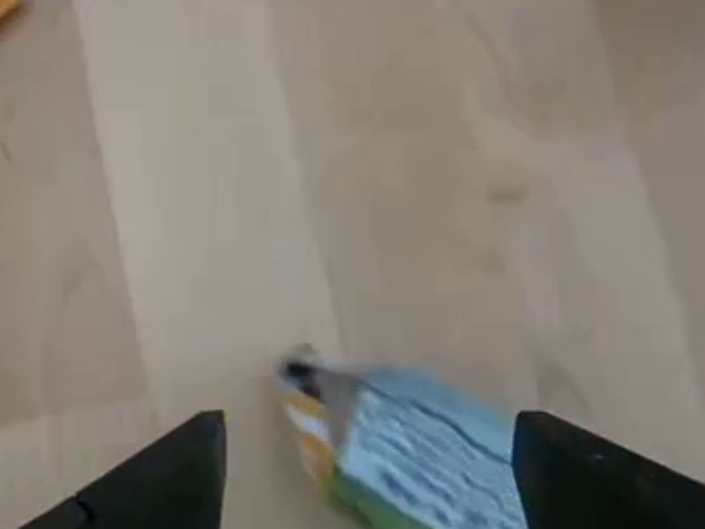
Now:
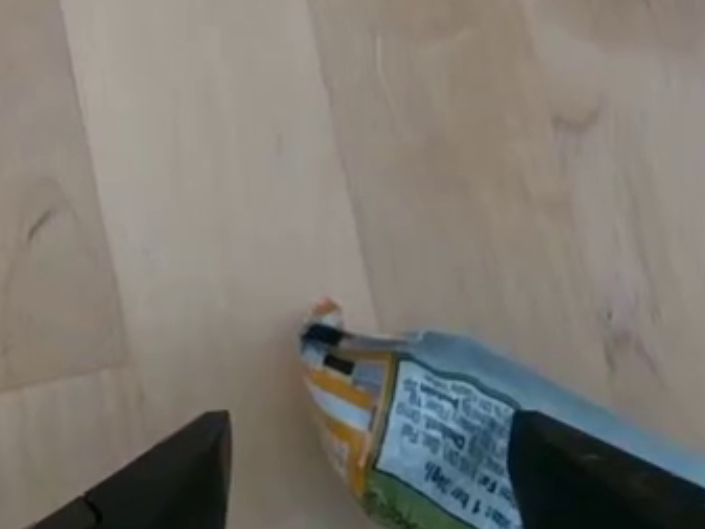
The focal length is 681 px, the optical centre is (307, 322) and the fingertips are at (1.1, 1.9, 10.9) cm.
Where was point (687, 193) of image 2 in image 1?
[605, 251]
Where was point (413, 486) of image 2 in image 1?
[371, 489]
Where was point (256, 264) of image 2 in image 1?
[245, 313]
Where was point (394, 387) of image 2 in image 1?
[354, 410]
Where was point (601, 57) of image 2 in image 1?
[529, 143]
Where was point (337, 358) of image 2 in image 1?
[311, 387]
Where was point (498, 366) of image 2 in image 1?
[441, 392]
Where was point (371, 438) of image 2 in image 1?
[337, 451]
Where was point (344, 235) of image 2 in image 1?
[317, 289]
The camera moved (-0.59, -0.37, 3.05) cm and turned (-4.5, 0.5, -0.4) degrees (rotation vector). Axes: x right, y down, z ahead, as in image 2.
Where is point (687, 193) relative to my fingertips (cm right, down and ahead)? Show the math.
In image 1: (605, 251)
Lens distortion: small
Corrected for the turn = (605, 251) rotated by (4.5, -0.5, 0.4) degrees = (602, 199)
Disparity in x = 602 - 687 = -85 px
Pixels from centre = 602 - 307 = 295 px
Depth = (focal length * move right - pixels from centre * move ahead) / disparity = (681 * (-0.59) - 295 * 3.05) / (-85) = (-401.79 - 899.75) / (-85) = -1301.54 / (-85) = 15.3 cm
Right of the camera = (x - centre x) * depth / focal length = (687 - 307) * 15.3 / 681 = 8.5 cm
Down from the camera = (y - centre y) * depth / focal length = (193 - 322) * 15.3 / 681 = -2.9 cm
Offset = (right, down, depth) - fingertips = (8.5, -2.9, 15.3) - (1.1, 1.9, 10.9) = (7.4, -4.8, 4.4) cm
Between the fingers? no
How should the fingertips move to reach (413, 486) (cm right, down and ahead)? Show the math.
In image 1: (371, 489)
Lens distortion: small
Corrected for the turn = (371, 489) rotated by (4.5, -0.5, 0.4) degrees = (363, 434)
Disparity in y = 434 - 486 = -52 px
Pixels from centre = 434 - 322 = 112 px
Depth = (focal length * move down - pixels from centre * move ahead) / disparity = (681 * (-0.37) - 112 * 3.05) / (-52) = (-251.97 - 341.6) / (-52) = -593.57 / (-52) = 11.4 cm
Right of the camera = (x - centre x) * depth / focal length = (413 - 307) * 11.4 / 681 = 1.8 cm
Down from the camera = (y - centre y) * depth / focal length = (486 - 322) * 11.4 / 681 = 2.7 cm
Offset = (right, down, depth) - fingertips = (1.8, 2.7, 11.4) - (1.1, 1.9, 10.9) = (0.7, 0.8, 0.5) cm
Between the fingers? maybe
